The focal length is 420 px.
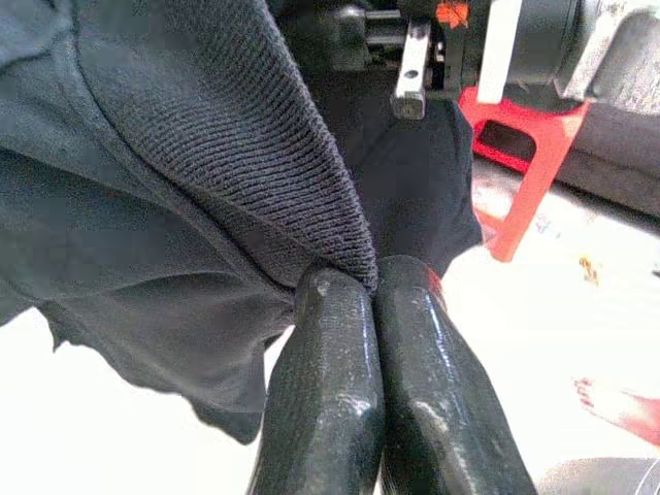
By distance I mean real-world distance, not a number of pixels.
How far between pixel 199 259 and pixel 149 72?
5.2cm

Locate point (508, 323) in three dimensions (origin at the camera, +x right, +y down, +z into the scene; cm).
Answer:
(40.7, 17.6, 95.8)

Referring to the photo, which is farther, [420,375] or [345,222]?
[345,222]

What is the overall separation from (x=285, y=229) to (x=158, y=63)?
0.04 metres

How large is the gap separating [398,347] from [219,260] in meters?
0.07

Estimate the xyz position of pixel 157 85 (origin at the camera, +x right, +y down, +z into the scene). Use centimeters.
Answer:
(-3.6, -3.3, 8.6)

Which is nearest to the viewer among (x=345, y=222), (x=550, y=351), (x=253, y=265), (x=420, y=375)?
(x=420, y=375)

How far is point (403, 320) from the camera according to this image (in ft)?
0.22

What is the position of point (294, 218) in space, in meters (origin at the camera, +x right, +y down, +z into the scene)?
(-0.007, -0.005, 0.079)

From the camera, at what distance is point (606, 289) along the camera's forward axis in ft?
3.46

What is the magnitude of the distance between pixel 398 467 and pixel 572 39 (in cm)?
14.1

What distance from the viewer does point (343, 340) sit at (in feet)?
0.20

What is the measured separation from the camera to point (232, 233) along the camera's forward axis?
0.336 ft

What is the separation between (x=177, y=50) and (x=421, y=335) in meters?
0.07

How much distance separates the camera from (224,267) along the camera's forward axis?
119 mm

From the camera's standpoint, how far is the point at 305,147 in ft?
0.24

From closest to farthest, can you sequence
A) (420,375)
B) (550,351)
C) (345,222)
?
(420,375) < (345,222) < (550,351)

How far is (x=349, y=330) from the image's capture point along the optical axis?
6.3 cm

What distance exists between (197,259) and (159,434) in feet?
2.57

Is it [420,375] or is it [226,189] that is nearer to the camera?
[420,375]

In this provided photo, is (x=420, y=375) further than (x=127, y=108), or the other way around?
(x=127, y=108)

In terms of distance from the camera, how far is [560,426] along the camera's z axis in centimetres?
83.4

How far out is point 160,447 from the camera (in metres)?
0.76
